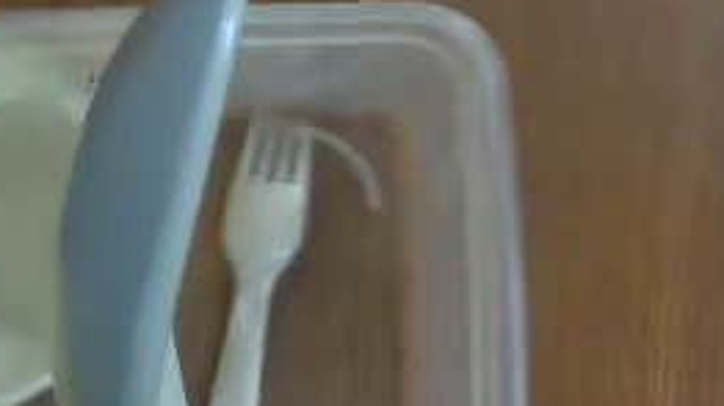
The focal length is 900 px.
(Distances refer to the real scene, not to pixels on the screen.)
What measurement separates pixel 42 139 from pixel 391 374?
0.509ft

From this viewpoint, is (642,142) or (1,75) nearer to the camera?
(1,75)

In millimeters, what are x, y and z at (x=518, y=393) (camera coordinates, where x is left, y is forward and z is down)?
(-50, 312, 64)

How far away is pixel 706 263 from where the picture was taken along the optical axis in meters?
0.314

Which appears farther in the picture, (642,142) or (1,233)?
(642,142)

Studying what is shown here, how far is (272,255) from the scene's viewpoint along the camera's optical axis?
30.8cm

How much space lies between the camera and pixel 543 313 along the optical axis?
1.026 feet

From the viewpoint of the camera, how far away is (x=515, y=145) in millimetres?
312

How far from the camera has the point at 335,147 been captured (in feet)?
1.016

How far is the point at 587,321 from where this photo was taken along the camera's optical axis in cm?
31.3

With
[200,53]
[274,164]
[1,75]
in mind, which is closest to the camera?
[200,53]

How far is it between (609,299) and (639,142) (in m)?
0.052

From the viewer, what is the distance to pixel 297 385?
1.013 feet

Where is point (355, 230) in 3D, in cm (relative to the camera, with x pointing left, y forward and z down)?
(0.3, 31.0, 0.9)

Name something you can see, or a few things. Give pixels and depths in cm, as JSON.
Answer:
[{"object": "white fork", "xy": [250, 283], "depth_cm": 30.8}, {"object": "blue-grey plate", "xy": [139, 283], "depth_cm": 7.1}]

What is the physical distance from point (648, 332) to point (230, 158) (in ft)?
0.486

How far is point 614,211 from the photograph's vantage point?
0.313 meters
